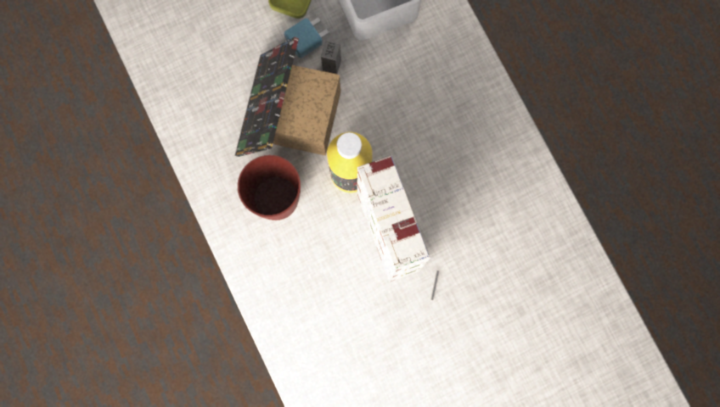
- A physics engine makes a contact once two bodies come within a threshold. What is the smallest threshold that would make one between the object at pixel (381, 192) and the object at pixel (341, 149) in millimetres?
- 5 mm
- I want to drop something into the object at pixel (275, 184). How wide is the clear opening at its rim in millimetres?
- 80 mm
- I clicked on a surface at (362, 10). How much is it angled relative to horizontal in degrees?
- 0°
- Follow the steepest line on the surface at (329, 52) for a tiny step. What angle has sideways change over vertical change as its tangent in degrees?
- 90°
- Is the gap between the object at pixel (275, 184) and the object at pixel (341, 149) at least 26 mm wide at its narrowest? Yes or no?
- yes
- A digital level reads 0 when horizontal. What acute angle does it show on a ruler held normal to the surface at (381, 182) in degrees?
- 90°
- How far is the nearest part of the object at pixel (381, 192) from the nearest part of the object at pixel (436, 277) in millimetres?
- 24 mm
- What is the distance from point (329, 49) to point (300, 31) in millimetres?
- 74 mm
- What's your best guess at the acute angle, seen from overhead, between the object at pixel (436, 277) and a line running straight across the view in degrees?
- 78°
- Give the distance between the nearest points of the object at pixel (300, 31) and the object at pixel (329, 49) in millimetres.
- 18 mm
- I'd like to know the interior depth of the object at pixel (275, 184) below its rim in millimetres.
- 95 mm
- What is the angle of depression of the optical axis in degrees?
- 80°
